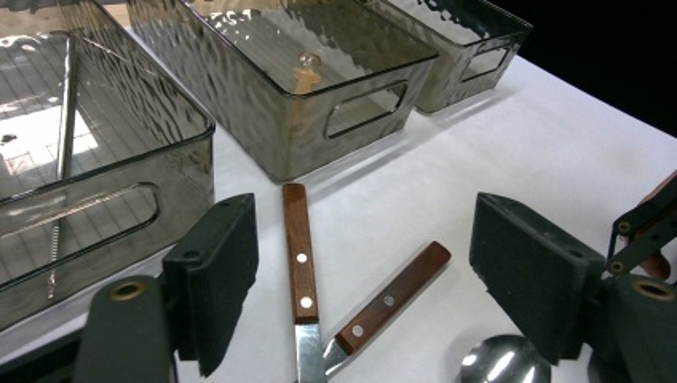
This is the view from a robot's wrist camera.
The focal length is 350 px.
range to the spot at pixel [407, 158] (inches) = 12
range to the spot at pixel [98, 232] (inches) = 8
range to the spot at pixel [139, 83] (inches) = 9
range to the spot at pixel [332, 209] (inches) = 10
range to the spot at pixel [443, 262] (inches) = 9
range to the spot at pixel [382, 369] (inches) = 7
